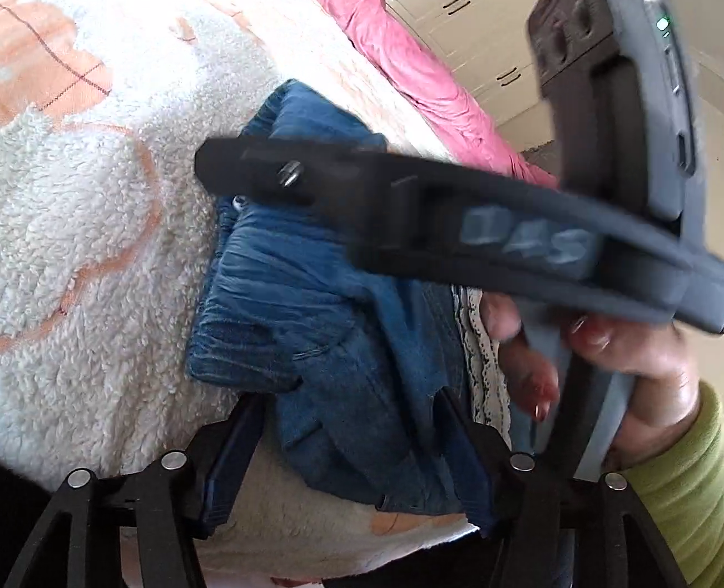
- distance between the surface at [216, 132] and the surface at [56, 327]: 109 millimetres
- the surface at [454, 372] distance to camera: 186 millimetres
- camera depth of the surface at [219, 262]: 95 millimetres
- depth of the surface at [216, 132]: 133 millimetres
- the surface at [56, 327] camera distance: 62 millimetres
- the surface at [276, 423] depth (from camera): 107 millimetres
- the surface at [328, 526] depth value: 117 millimetres
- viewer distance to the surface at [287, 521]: 104 millimetres
